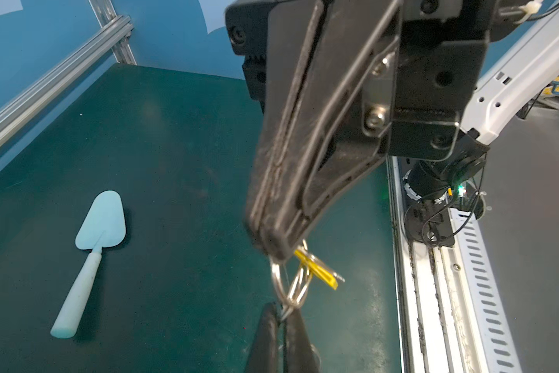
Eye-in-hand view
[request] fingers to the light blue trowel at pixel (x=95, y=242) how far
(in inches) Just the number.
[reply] 16.3
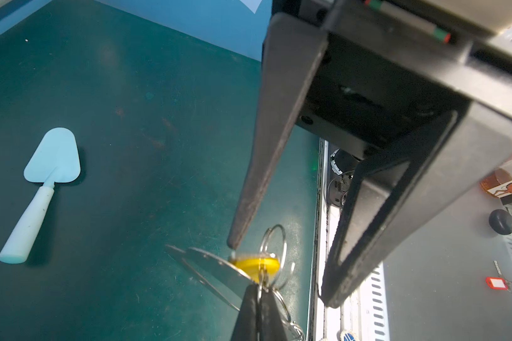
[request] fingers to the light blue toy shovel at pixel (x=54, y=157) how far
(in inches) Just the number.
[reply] 16.2
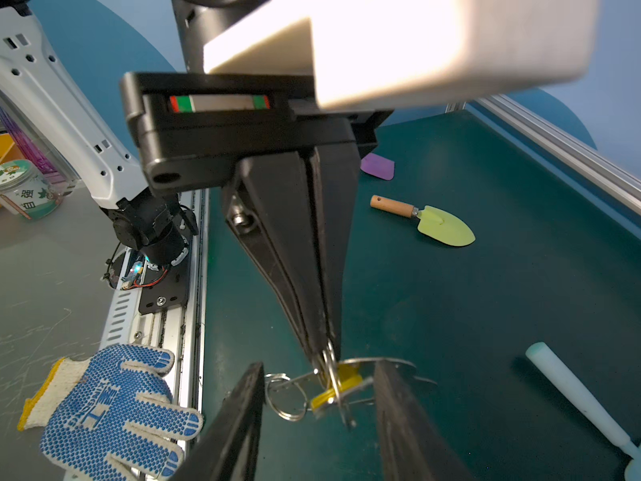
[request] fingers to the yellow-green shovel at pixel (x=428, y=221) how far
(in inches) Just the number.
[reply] 17.3
